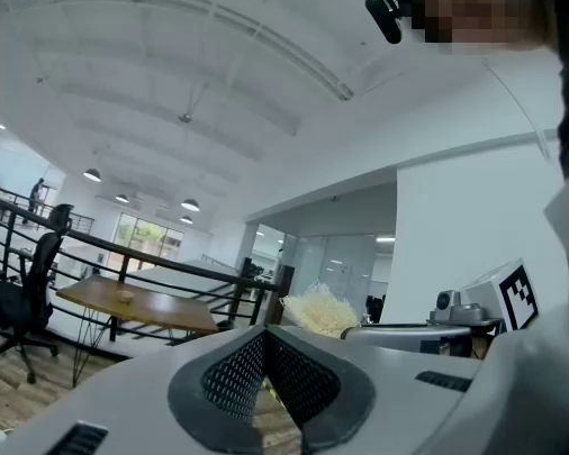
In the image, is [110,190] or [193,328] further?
[110,190]

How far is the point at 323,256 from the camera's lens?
4205mm

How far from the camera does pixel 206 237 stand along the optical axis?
20.037 ft

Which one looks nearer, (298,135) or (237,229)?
(298,135)

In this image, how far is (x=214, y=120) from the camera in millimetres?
3091

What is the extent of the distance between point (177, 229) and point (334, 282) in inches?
226.98

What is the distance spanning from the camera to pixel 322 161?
199.7cm

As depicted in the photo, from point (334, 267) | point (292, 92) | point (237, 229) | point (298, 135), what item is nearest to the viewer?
point (292, 92)

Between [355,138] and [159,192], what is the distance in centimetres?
705.5

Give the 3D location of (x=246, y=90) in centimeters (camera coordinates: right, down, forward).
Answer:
(-53.8, -221.6, 228.4)

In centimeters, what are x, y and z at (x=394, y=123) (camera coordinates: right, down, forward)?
(97.7, -92.3, 126.8)

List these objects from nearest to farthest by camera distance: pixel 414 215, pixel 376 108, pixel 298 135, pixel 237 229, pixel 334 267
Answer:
pixel 414 215
pixel 376 108
pixel 298 135
pixel 334 267
pixel 237 229

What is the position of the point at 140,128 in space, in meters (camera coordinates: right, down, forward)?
(-3.607, -2.670, 3.132)

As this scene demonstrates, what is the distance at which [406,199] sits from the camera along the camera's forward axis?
1085mm

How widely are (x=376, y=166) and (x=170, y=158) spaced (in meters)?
5.364

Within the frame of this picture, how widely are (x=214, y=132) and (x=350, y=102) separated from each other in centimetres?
294.4

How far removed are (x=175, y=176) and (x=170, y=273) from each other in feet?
13.714

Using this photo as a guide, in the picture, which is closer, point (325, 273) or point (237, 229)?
point (325, 273)

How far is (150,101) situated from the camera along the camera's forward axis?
2.482m

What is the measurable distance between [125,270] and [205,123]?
3.430 meters

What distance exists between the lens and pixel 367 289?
2.986m

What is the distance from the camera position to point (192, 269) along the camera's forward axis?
1.413 m

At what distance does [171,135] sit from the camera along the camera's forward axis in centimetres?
345.1
